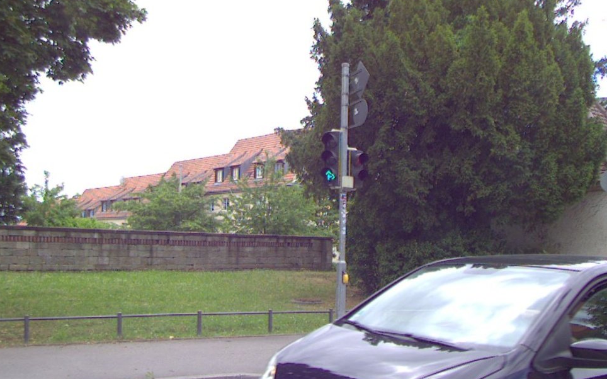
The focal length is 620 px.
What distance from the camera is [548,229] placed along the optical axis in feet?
52.3

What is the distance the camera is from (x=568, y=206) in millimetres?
15559

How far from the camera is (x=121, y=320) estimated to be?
9.17 meters

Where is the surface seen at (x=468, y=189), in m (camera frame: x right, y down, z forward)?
(3.35, 0.03, 13.11)

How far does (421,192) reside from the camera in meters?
15.2

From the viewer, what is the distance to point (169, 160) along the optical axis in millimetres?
79082

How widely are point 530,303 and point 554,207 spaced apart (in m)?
9.37

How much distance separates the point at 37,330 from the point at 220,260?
1316cm

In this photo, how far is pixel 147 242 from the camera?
19431mm

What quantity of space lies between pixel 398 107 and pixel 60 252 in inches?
413

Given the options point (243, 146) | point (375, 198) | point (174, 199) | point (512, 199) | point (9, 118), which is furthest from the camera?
point (243, 146)

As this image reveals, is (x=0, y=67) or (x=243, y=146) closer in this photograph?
(x=0, y=67)

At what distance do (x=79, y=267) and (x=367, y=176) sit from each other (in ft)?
27.3

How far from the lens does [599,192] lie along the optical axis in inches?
591

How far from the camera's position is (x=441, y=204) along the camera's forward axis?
13.8 m

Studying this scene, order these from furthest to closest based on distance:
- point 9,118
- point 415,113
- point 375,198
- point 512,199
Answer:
point 512,199 → point 375,198 → point 415,113 → point 9,118

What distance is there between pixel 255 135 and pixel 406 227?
52.8 meters

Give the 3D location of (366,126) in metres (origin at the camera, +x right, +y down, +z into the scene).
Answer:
(1.48, -1.43, 15.33)

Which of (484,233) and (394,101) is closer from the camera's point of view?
(394,101)

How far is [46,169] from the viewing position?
40.7 m

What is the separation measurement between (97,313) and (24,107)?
3777mm

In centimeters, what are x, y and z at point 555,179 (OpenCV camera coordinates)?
(514, -15, 1331)

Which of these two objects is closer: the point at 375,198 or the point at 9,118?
the point at 9,118
